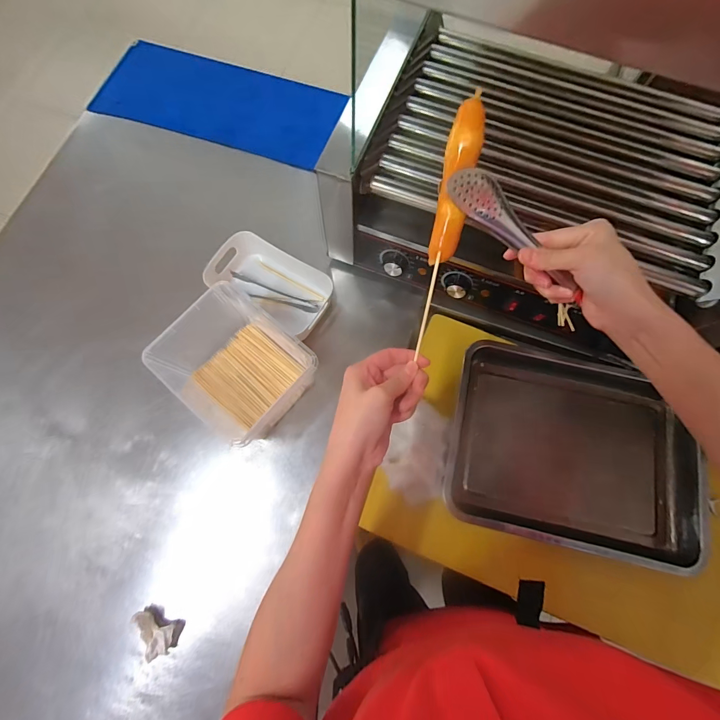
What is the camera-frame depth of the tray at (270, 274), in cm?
61.8
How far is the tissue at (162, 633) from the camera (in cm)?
48.7
